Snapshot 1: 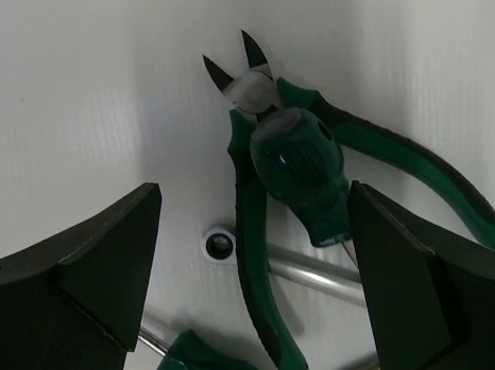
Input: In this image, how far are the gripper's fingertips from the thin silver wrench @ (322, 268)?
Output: 7.0cm
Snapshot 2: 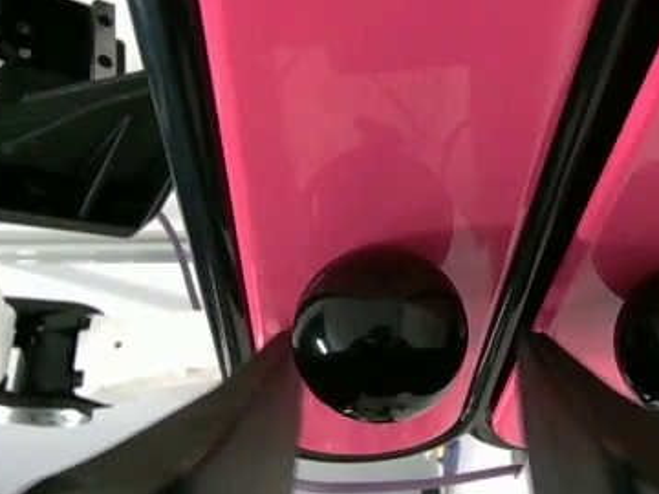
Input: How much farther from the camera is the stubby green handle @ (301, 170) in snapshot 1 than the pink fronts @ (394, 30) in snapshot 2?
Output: 5.7cm
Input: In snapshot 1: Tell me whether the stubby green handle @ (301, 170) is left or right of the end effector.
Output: right
